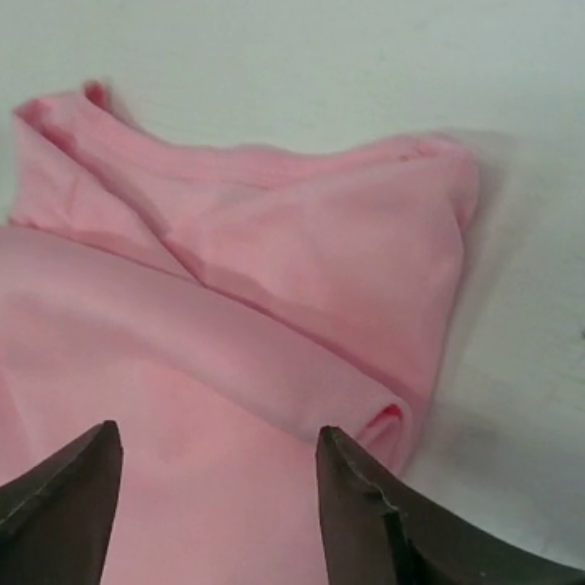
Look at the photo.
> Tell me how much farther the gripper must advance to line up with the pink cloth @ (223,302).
78 millimeters.
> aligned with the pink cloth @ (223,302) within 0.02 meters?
No.
